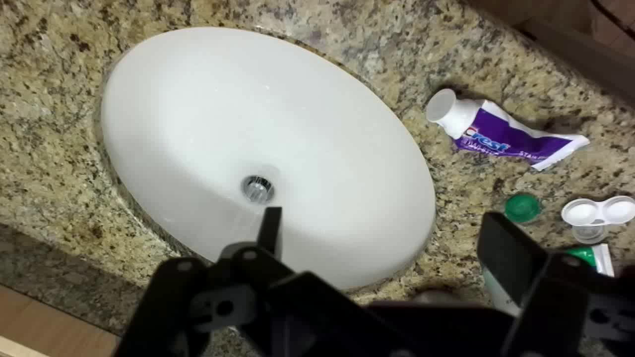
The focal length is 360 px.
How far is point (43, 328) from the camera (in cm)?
47.1
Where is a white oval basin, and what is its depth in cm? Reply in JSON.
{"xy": [230, 107], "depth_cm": 38.5}
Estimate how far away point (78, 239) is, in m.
0.528
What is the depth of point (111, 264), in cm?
54.6
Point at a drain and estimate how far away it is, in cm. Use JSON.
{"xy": [256, 185], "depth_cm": 44.0}
